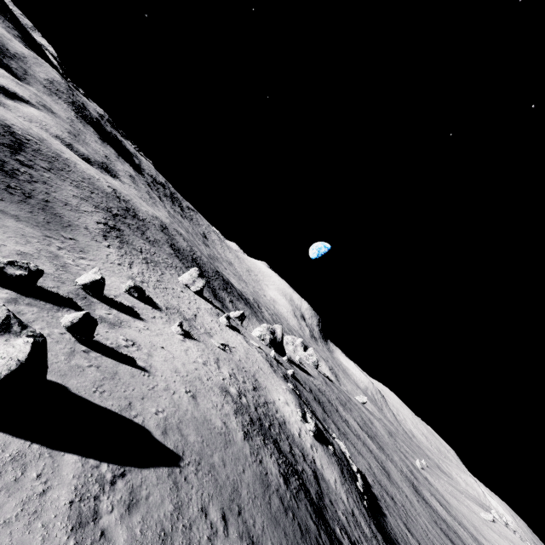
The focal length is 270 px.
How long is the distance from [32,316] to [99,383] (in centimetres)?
602

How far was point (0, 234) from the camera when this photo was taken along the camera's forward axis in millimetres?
24078

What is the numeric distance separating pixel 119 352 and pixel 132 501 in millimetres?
9827

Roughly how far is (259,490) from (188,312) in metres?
32.7

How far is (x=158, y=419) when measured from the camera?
13.0 meters

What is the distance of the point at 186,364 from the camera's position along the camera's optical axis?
895 inches

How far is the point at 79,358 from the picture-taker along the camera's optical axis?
13.2m

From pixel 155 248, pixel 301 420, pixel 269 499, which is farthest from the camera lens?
pixel 155 248

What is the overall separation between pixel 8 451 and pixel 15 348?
8.87 feet

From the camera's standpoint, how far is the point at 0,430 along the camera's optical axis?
7668 mm

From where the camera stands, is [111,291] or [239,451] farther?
[111,291]

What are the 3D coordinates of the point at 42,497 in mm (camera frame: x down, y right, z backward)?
(5705, -5835, -6902)

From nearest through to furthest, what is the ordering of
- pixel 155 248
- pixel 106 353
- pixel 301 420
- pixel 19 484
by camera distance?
pixel 19 484, pixel 106 353, pixel 301 420, pixel 155 248

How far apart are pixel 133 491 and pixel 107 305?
19.7 m

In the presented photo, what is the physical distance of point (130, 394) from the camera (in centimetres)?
1323

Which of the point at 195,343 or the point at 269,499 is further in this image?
the point at 195,343

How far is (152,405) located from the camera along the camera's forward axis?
1359cm

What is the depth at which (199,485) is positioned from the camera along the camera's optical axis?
36.6ft

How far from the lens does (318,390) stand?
7531 cm

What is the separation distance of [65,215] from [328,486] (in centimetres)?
4870

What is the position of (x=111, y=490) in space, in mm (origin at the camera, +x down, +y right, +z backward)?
(6649, -4906, -8328)

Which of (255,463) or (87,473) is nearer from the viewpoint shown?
(87,473)

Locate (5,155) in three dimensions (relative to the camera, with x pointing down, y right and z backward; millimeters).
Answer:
(-16932, -38606, -39406)
